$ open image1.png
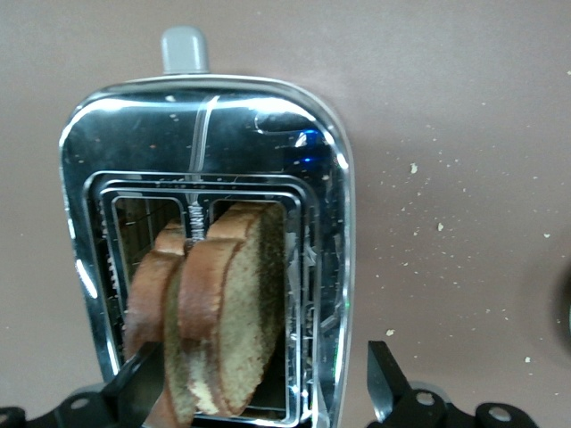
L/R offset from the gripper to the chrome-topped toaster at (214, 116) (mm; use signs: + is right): -22
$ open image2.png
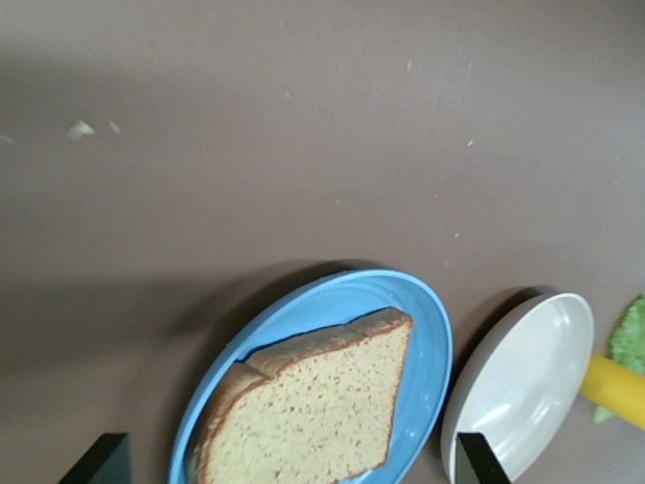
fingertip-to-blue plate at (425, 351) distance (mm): 225
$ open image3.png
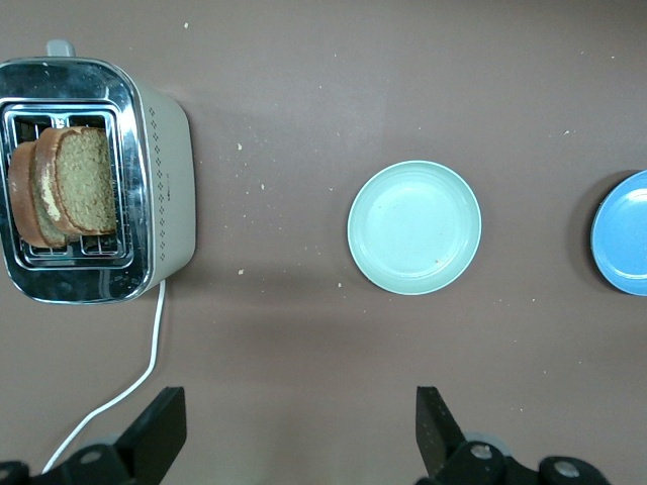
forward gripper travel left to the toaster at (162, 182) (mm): 279
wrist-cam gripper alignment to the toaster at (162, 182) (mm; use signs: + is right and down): (-173, -110)
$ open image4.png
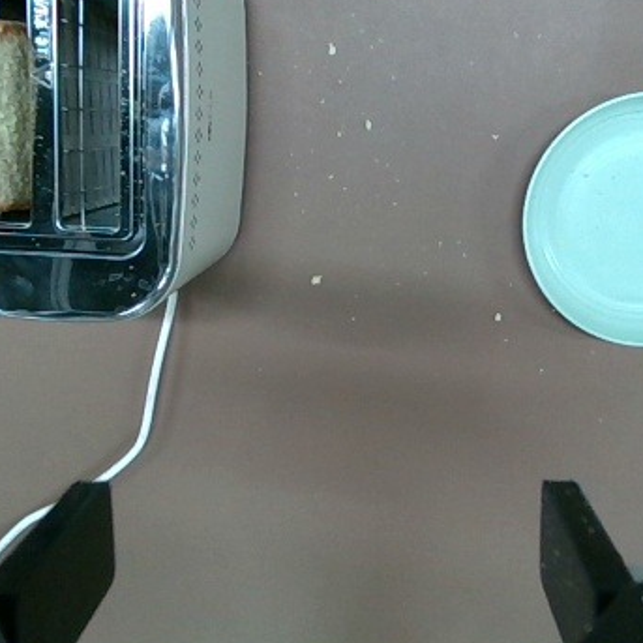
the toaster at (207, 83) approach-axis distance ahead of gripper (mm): 294
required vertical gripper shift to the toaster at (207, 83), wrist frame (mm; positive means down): -122
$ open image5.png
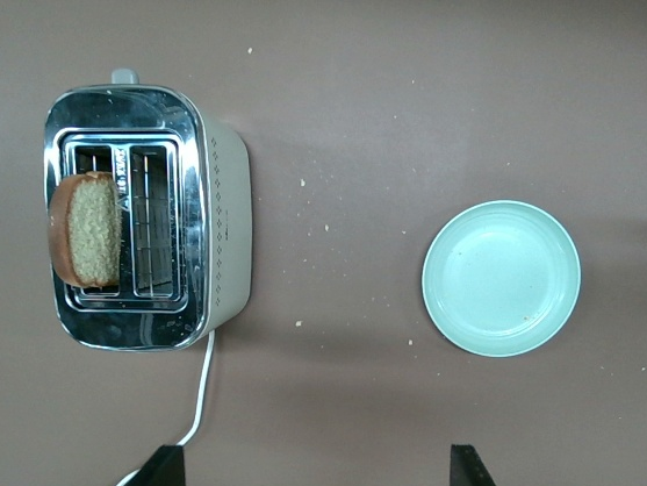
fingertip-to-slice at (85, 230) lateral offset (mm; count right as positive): -220
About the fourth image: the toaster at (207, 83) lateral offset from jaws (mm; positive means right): -94
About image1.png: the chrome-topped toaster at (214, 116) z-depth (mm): 152
